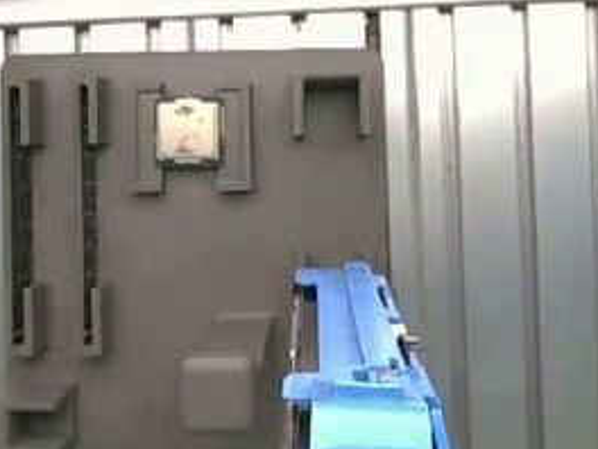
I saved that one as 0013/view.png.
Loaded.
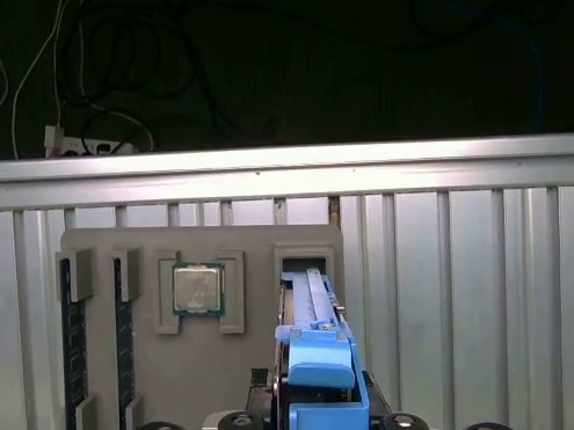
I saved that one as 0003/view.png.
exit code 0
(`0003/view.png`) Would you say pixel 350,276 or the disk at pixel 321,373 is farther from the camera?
Pixel 350,276 is the farther one.
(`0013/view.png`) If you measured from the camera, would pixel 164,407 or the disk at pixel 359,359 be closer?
The disk at pixel 359,359 is closer.
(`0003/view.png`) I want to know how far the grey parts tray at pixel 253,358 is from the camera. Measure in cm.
I'd say 33.3 cm.
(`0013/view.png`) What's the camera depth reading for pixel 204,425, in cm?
Looks like 35.2 cm.
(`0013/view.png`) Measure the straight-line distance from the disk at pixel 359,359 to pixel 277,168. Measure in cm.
Just about 32.5 cm.
